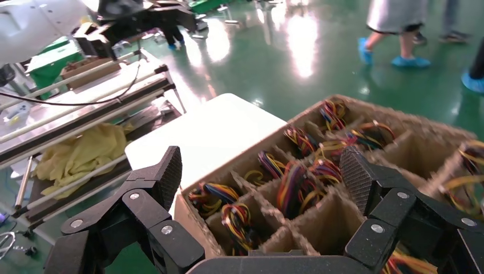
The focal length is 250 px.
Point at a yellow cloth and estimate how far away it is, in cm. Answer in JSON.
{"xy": [83, 153], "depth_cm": 149.8}
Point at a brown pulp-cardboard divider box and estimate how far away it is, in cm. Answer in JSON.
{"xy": [420, 153], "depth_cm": 42.3}
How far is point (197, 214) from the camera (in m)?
0.391
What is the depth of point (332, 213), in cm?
37.1
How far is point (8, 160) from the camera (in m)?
1.224
